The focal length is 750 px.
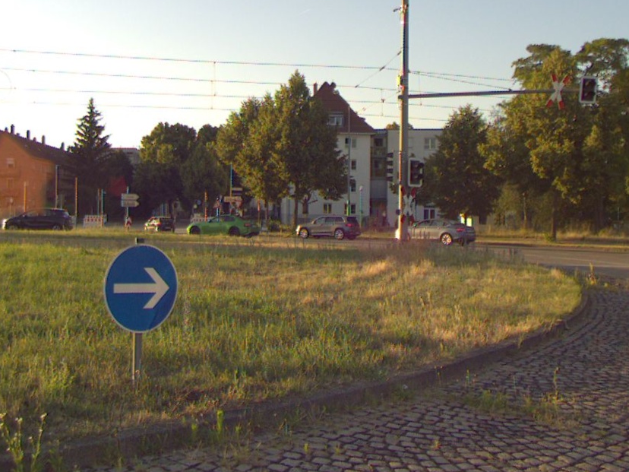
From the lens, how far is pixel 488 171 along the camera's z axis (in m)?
60.6

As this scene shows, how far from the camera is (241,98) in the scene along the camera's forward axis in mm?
69132

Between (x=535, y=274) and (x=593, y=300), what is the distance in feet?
9.22

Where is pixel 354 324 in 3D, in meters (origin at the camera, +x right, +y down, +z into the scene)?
(0.39, 0.86, 7.84)

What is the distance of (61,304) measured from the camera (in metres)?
7.72

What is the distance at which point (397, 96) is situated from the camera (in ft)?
87.2

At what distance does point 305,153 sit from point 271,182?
611 cm

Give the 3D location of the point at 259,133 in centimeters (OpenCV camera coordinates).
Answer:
(-430, -754, 5696)

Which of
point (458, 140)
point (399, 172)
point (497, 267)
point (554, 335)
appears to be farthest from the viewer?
point (458, 140)

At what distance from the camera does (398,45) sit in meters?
26.5

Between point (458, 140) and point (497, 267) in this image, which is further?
point (458, 140)

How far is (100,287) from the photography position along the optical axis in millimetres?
4966

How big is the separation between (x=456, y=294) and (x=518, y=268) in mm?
5686

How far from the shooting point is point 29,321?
274 inches

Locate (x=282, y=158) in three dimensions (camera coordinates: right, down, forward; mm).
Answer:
(-2521, -5631, 56077)

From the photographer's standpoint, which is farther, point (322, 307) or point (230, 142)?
point (230, 142)

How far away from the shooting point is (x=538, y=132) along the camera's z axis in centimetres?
4717

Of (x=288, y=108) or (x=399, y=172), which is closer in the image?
(x=399, y=172)

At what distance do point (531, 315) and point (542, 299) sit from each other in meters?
1.75

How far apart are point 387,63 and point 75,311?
75.9ft

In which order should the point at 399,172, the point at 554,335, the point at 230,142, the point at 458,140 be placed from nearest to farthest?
the point at 554,335 < the point at 399,172 < the point at 458,140 < the point at 230,142

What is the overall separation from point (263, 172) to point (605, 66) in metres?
24.8

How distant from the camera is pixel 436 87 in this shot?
27114 millimetres
